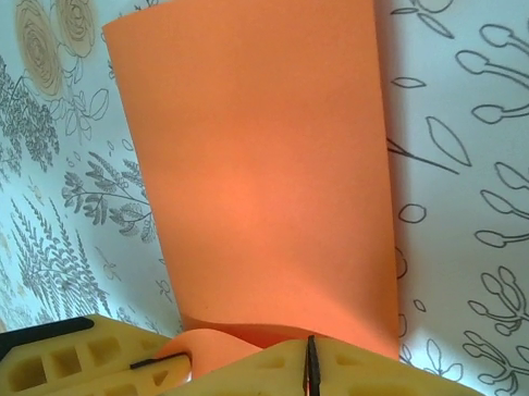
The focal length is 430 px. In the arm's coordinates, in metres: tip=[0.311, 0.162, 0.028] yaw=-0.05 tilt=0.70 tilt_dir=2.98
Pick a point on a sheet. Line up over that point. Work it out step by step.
Sheet: at (259, 152)
Going straight down, the gripper lands at: (346, 326)
Error right in the picture ≈ -0.023 m
Error up in the picture ≈ 0.041 m
Picture right, in the arm's axes = (cos(yaw), sin(yaw)) = (cos(-0.05), sin(-0.05)) = (0.999, -0.050)
Picture up, in the arm's axes = (-sin(yaw), cos(yaw)) = (0.050, 0.999)
Move = error right * picture right + error up * picture up = -0.023 * (0.999, -0.050) + 0.041 * (0.050, 0.999) = (-0.021, 0.042) m
Goal = tip + move = (0.311, 0.162) + (-0.021, 0.042) = (0.290, 0.204) m
Length of the move = sqrt((-0.021)^2 + 0.042^2) = 0.047 m
Lined up before moving (within 0.02 m)? 0.047 >= 0.02, so no
